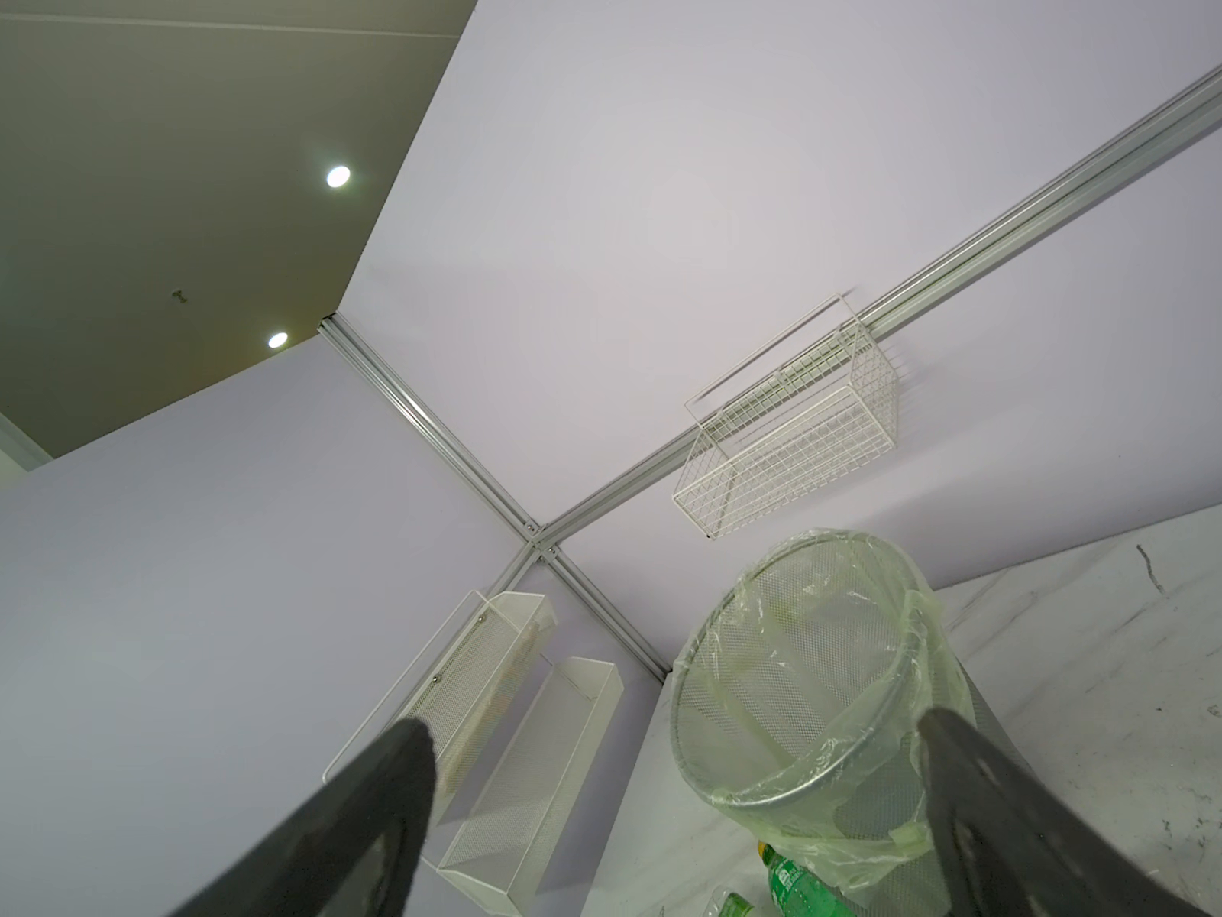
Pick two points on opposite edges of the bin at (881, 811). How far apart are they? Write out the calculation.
Real size ≈ 20.8 cm
Edge pixels: (769, 843), (941, 605)
Size in pixels = √((941 − 769)² + (843 − 605)²) = 294 px
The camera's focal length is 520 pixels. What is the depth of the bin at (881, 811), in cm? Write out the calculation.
Depth = focal length × real size ÷ size in pixels = 520 × 20.8 ÷ 294 = 36.8 cm
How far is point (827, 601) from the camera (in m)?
0.574
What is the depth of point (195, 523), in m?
0.720
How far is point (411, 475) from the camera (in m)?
0.951
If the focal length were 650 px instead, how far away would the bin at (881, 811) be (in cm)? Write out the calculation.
Depth = focal length × real size ÷ size in pixels = 650 × 20.8 ÷ 294 = 46.0 cm
